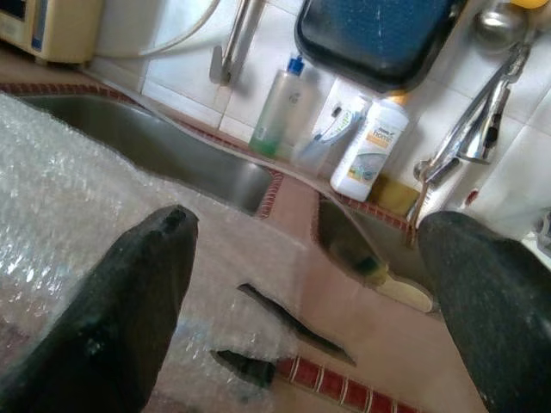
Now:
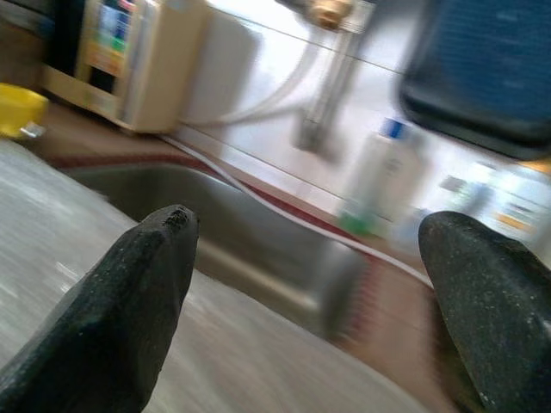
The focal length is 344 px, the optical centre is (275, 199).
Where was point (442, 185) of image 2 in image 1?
[330, 114]
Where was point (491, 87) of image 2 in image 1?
[364, 34]
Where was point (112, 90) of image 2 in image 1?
[23, 16]
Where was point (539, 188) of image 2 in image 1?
[395, 114]
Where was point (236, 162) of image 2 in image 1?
[156, 94]
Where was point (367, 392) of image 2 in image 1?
[266, 234]
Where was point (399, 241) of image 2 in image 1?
[297, 160]
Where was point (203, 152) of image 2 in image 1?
[122, 85]
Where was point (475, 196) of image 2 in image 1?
[353, 122]
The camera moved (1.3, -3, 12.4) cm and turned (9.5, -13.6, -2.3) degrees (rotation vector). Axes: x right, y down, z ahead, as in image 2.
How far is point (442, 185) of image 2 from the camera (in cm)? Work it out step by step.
In image 1: (330, 114)
Lens distortion: small
With the camera's turn undone = (330, 114) rotated by (-9.5, 13.6, 2.3) degrees = (419, 173)
Parallax in x = 419 - 442 = -23 px
Pixels from centre = 419 - 275 = 144 px
Depth = (focal length * move right - pixels from centre * move ahead) / parallax = (344 * 1.3 - 144 * 12.4) / (-23) = (447.2 - 1785.6) / (-23) = -1338.4 / (-23) = 58.2 cm
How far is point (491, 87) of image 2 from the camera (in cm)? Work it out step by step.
In image 1: (364, 34)
Lens distortion: small
With the camera's turn undone = (364, 34) rotated by (-9.5, 13.6, 2.3) degrees = (455, 93)
Parallax in x = 455 - 491 = -36 px
Pixels from centre = 455 - 275 = 180 px
Depth = (focal length * move right - pixels from centre * move ahead) / parallax = (344 * 1.3 - 180 * 12.4) / (-36) = (447.2 - 2232) / (-36) = -1784.8 / (-36) = 49.6 cm
